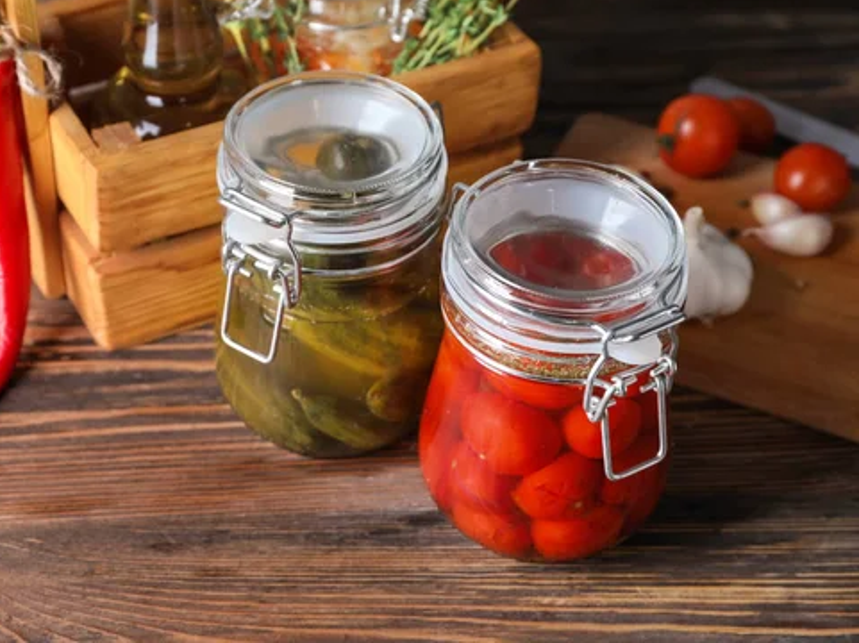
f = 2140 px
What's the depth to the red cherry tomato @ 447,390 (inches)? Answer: 32.4 in.
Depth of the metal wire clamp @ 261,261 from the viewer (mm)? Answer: 822 mm.
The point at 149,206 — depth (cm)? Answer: 88.7 cm.
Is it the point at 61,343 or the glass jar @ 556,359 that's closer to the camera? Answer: The glass jar @ 556,359.
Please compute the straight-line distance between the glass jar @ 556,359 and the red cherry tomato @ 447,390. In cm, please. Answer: 5.7 cm.
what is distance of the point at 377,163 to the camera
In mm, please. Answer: 832 mm.
